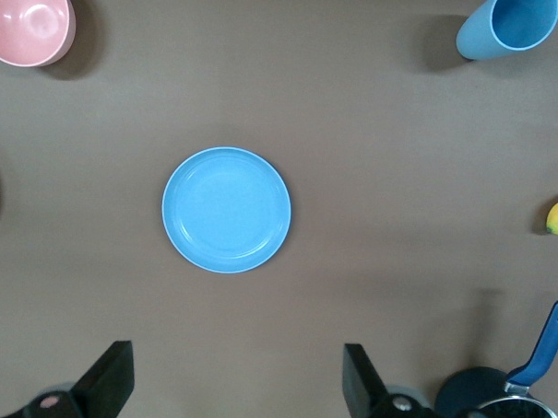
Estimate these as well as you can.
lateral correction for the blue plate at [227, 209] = left
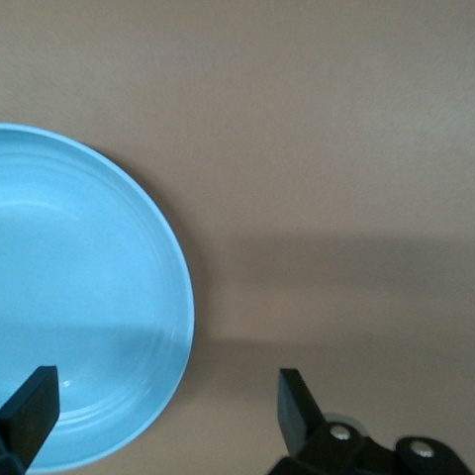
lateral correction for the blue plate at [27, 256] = left
